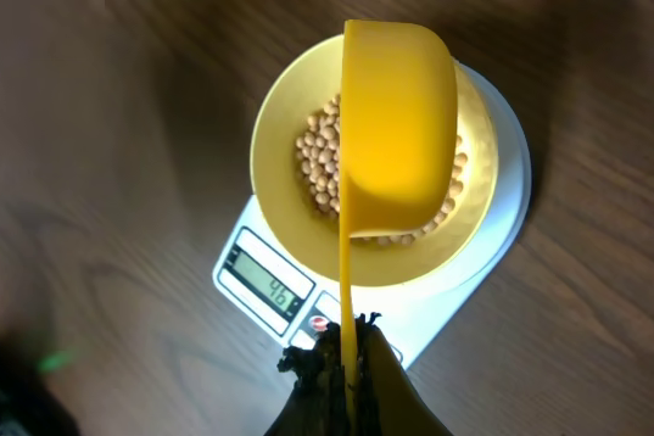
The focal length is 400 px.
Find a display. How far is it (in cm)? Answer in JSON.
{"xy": [267, 285], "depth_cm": 28.4}
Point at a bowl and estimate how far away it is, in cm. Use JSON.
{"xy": [389, 266], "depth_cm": 20.2}
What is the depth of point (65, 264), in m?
0.375
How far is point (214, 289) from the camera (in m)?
0.320
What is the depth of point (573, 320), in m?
0.235
